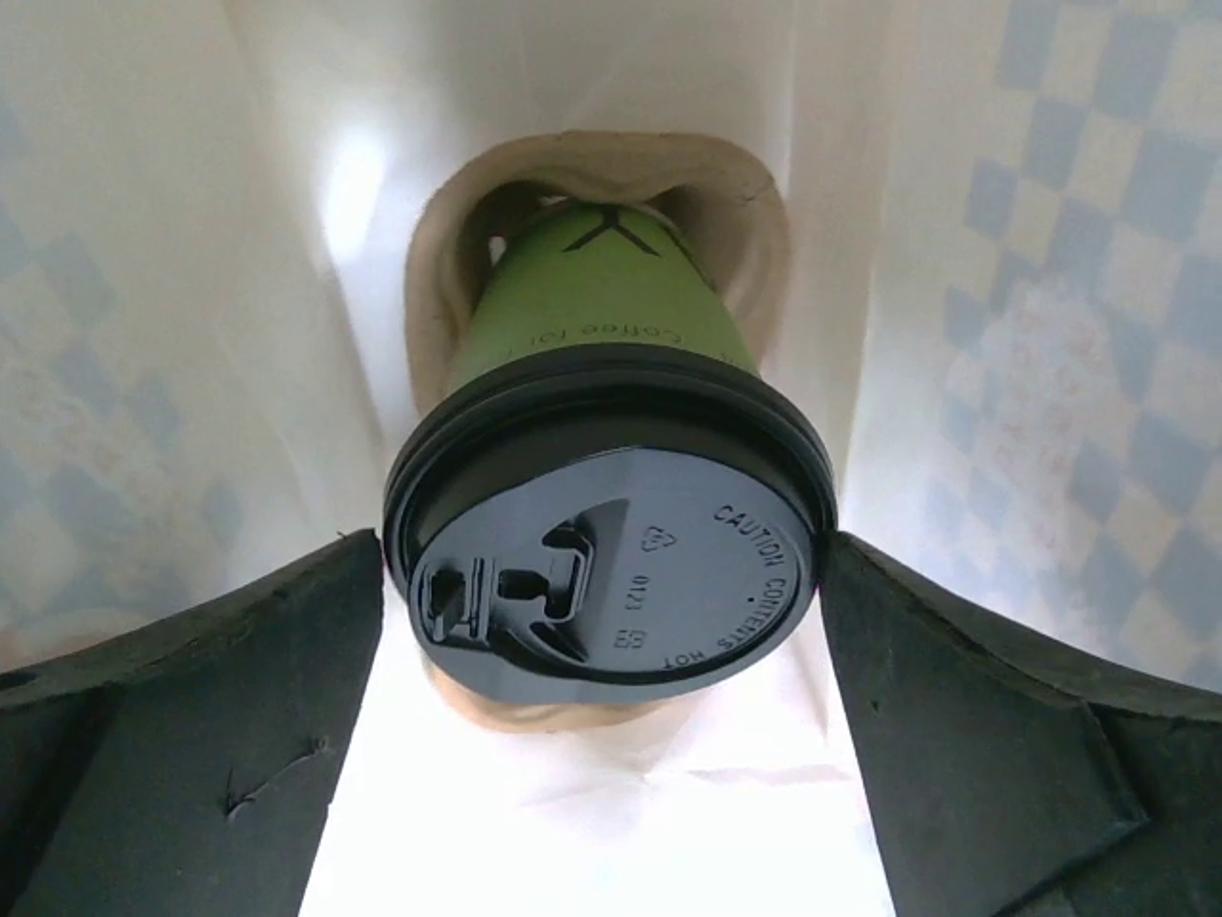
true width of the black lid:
3.1 in
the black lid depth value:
4.9 in
